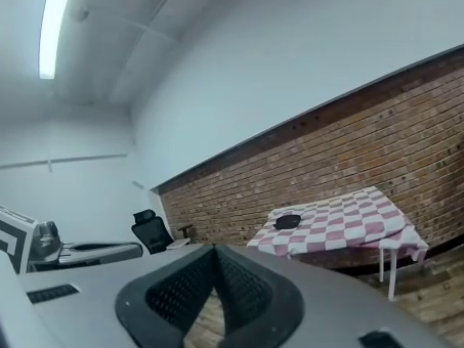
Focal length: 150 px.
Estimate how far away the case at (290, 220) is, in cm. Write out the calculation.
True span ≈ 14.9 cm
Edges: (275, 222), (300, 220)
Apparent span = √((300 − 275)² + (222 − 220)²) = 25 px
Distance = focal length × true span ÷ apparent span = 150 × 14.9 ÷ 25 = 89.4 cm
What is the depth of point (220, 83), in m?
1.381
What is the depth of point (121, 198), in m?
2.254
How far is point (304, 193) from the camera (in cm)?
116.8
